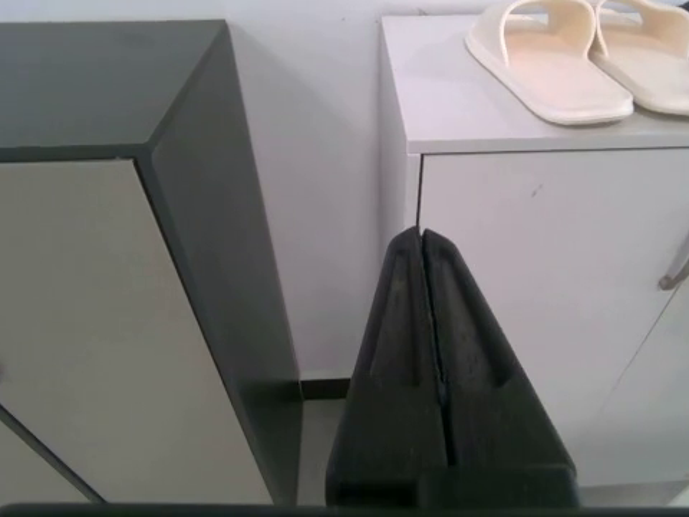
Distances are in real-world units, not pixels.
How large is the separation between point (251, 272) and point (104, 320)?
0.573 ft

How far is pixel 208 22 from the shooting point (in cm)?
44.6

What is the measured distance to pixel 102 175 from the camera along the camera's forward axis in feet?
0.979

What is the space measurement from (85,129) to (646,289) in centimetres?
42.1

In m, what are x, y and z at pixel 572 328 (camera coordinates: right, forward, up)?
(0.199, 0.392, -0.061)

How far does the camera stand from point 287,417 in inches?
28.81

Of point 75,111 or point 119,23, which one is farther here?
point 119,23

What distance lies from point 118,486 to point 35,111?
0.480m

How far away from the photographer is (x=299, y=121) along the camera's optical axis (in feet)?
1.736

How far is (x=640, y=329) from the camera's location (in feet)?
1.304

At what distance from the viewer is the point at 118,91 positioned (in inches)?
13.44

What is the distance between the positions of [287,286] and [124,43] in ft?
1.275

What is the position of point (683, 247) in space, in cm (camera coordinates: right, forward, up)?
(25.5, 33.0, 0.8)

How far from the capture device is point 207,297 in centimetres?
38.8

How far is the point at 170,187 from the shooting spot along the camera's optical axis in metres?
0.319

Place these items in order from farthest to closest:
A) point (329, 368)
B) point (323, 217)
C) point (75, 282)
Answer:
point (329, 368), point (323, 217), point (75, 282)

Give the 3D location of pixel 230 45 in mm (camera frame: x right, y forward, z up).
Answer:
(-108, 465, 205)

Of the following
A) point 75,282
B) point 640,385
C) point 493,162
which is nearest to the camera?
point 493,162

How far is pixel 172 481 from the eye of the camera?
0.603 meters

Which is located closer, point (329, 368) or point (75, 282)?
point (75, 282)

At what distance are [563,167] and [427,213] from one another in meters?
0.089

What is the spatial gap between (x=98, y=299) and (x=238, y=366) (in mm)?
151

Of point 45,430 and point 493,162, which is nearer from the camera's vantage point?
point 493,162
